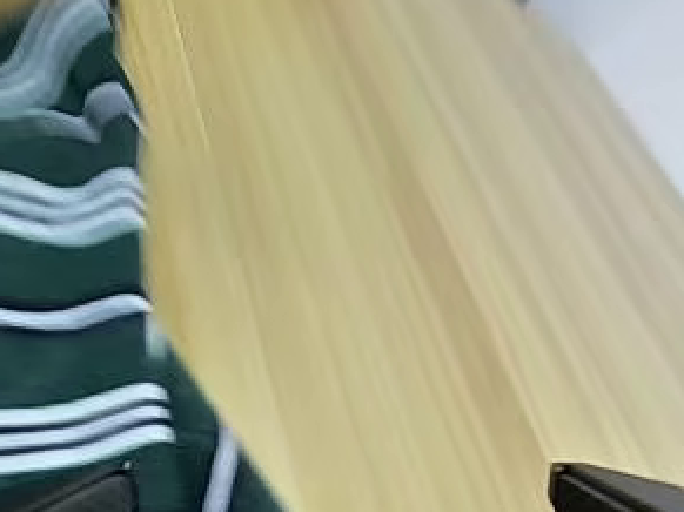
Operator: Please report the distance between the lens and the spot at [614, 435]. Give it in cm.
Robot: Roughly 32.2cm from the viewpoint.
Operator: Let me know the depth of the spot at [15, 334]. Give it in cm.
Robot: The spot at [15, 334] sits about 14.8cm away.
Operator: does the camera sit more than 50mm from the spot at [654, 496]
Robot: Yes
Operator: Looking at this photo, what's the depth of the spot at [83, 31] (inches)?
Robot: It's roughly 9.6in from the lens.
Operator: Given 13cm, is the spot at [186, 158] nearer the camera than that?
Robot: No
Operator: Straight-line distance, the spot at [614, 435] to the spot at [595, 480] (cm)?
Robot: It's about 25.9cm.
